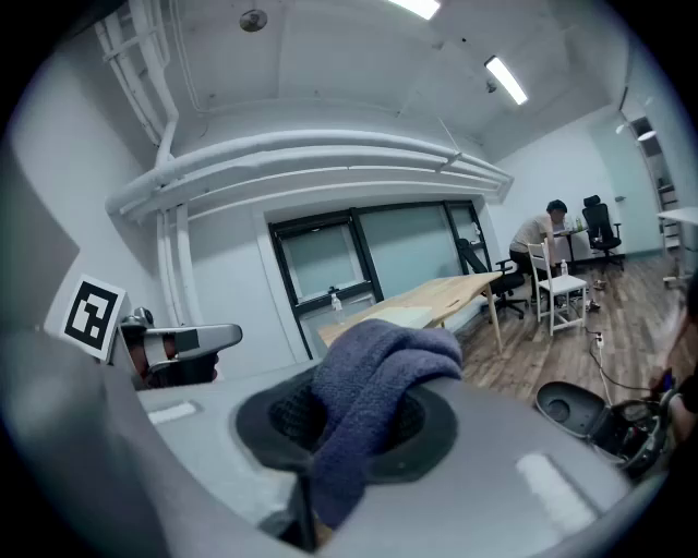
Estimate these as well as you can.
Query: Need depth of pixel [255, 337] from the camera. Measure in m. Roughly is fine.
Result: Approximately 1.2 m
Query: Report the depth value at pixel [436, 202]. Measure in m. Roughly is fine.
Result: Approximately 2.4 m
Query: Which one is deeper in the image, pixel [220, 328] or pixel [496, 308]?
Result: Pixel [496, 308]
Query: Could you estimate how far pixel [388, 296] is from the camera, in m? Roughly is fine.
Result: Approximately 2.0 m
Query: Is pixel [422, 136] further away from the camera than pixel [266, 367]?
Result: Yes
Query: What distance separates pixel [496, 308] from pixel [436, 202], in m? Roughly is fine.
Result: Approximately 1.9 m
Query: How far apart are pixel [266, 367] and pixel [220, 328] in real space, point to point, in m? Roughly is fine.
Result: Approximately 1.3 m
